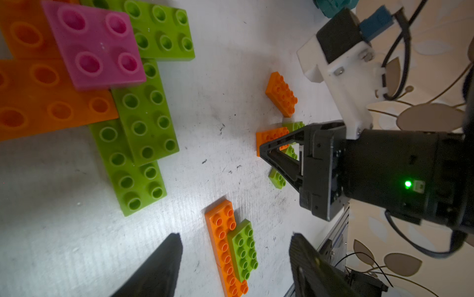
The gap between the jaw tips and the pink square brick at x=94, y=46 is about 11.6 cm.
